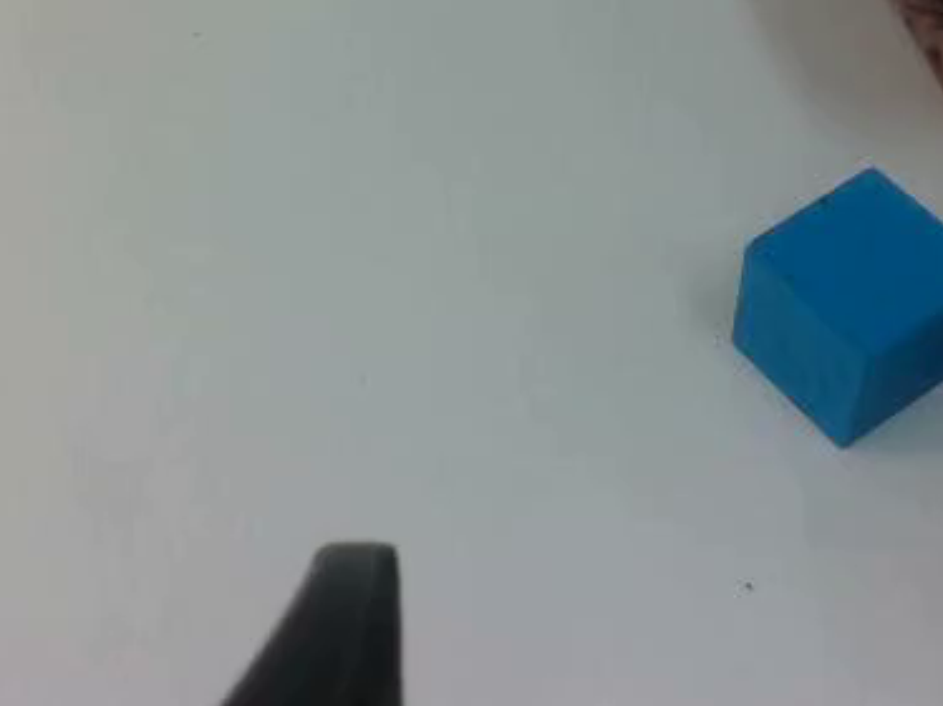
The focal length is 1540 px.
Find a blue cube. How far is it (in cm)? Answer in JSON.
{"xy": [861, 308], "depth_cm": 42.1}
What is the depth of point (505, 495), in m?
0.445
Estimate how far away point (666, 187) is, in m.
0.516
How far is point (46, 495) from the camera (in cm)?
45.6
